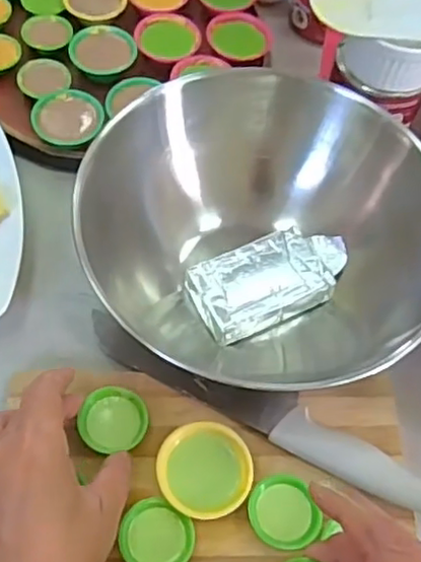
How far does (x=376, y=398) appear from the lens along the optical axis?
45.3 centimetres

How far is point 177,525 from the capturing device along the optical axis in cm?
38.4

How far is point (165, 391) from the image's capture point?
44.0cm

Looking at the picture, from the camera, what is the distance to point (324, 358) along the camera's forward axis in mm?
513

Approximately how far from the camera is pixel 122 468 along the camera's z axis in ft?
1.264

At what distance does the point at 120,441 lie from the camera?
0.408m

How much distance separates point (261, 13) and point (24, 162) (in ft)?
0.950

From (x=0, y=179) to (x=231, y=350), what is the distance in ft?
0.710

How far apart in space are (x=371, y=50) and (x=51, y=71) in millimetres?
262

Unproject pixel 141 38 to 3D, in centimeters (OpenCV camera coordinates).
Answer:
(-6.2, -21.2, 58.4)

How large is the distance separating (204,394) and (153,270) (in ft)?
0.293

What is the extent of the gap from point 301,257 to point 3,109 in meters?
0.279

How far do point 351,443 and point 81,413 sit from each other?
17.1cm

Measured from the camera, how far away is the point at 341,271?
0.506 metres

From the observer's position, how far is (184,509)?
0.387 metres

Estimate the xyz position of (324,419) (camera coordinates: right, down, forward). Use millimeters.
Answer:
(76, 95, 450)

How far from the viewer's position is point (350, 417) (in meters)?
0.450

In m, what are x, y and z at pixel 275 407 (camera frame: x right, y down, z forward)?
(0.043, 0.085, 0.441)
